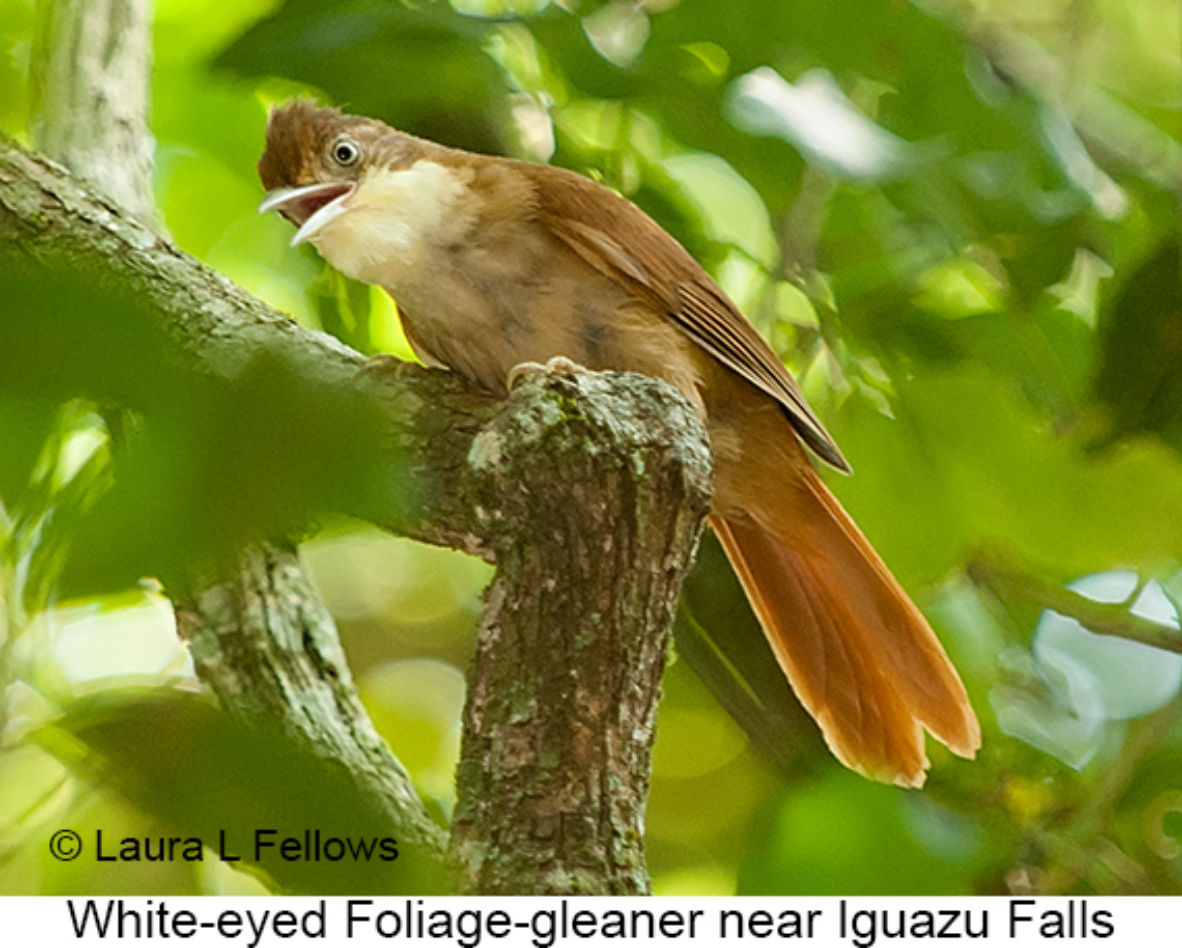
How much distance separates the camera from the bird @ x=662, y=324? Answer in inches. 16 inches.
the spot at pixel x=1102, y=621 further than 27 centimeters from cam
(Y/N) Y.
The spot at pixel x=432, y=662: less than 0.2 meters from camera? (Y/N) N.
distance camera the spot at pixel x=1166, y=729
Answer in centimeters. 42 centimeters.
